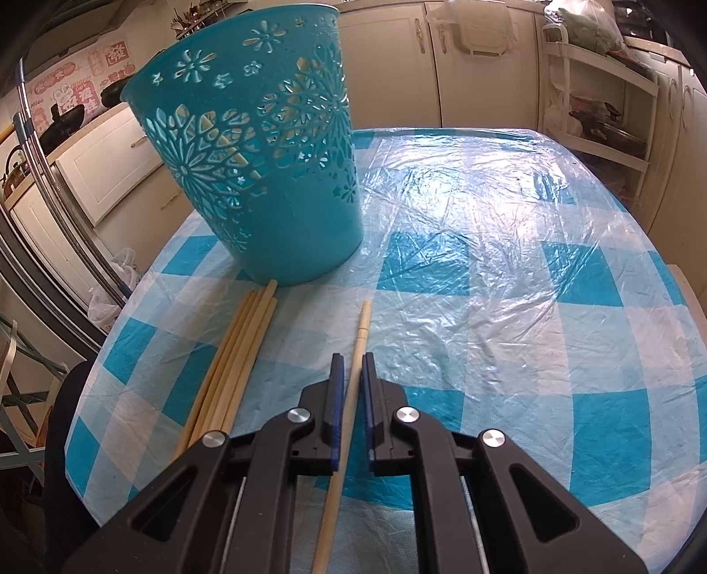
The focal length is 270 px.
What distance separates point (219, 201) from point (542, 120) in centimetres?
105.1

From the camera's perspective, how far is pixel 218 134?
9.5 centimetres

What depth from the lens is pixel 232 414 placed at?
0.120m

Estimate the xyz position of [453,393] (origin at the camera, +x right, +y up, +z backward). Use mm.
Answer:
(45, -48, -111)

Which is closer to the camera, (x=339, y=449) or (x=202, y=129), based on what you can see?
(x=339, y=449)

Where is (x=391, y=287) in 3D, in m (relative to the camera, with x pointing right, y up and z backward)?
(0.023, 0.000, -0.161)

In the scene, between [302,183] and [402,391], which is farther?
[302,183]

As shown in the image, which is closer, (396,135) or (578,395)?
(578,395)

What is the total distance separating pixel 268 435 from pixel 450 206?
200 millimetres

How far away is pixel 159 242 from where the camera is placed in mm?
996

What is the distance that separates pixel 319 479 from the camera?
0.095 meters

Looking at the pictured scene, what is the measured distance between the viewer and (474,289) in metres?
0.147

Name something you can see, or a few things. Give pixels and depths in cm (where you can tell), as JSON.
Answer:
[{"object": "white trolley", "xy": [606, 63]}, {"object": "metal rack", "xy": [38, 185]}, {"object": "single chopstick", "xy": [357, 354]}, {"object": "basket", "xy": [261, 150], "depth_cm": 10.8}, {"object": "blue checked table", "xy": [510, 265], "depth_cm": 15.2}]

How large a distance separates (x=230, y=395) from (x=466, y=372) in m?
0.120

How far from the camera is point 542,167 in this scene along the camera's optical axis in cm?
22.4

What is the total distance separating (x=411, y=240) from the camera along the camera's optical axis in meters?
0.185

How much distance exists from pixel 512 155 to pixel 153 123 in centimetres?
32.7

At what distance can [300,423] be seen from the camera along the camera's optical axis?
0.073 metres
